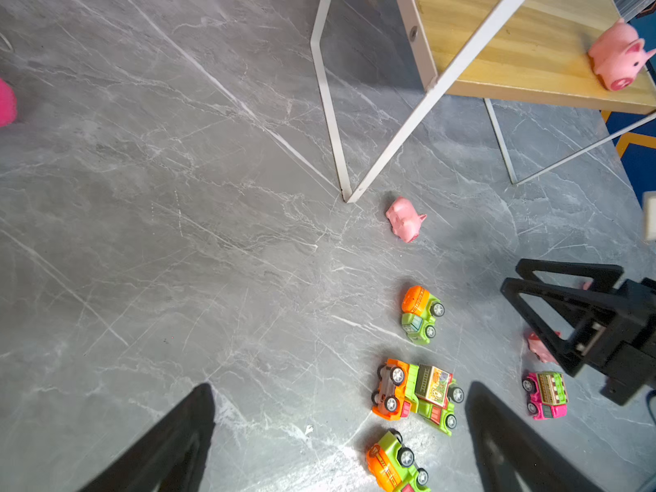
(1) How far do I need to slide sideways to line up with the pink pig at pixel (618,53) (meters)?
Solution: right: 0.221
(2) Which one, up or down in the camera frame, makes the tool point straight at the pink pig at pixel (618,53)?
Solution: up
(3) Along the line the hand is pointing, how far ahead of the fingertips does the pink pig at pixel (618,53) lie (meters)? Just the number.
Solution: 0.198
